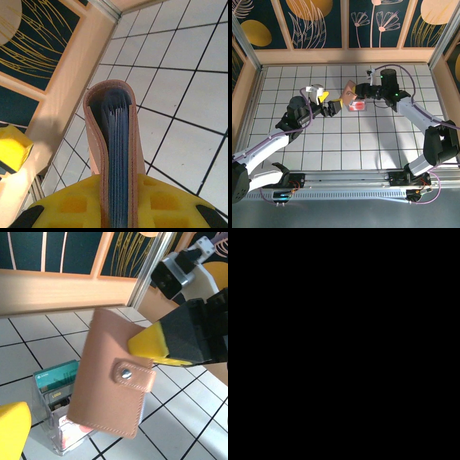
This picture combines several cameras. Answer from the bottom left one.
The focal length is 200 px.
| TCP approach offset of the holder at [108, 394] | 6.7 cm. |
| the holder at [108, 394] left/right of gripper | Left. |
